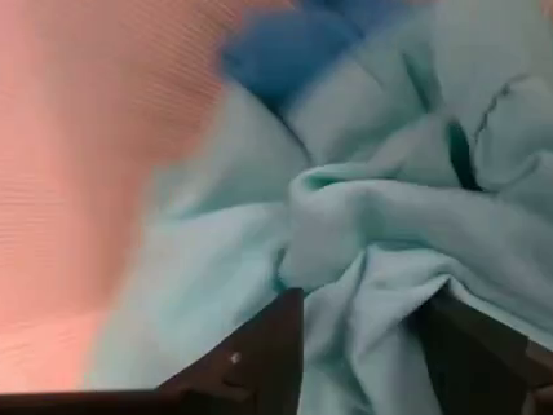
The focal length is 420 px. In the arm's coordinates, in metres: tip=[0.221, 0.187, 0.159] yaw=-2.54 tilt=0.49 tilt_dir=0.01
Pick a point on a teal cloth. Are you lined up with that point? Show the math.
Teal cloth: pixel (357, 259)
Where the gripper would land: (369, 305)
Gap right in the image ~ -0.004 m
Gap up in the image ~ 0.011 m
Image right, in the arm's axes = (cos(yaw), sin(yaw)) = (cos(-2.54), sin(-2.54)) = (-0.824, -0.566)
Image up, in the arm's axes = (-sin(yaw), cos(yaw)) = (0.566, -0.824)
Move = gap right * image right + gap up * image up = -0.004 * (-0.824, -0.566) + 0.011 * (0.566, -0.824) = (0.010, -0.007) m
Goal = tip + move = (0.221, 0.187) + (0.010, -0.007) = (0.231, 0.180) m
Length of the move = sqrt(0.010**2 + (-0.007)**2) = 0.012 m
Lined up (within 0.02 m)? 0.012 < 0.02, so yes
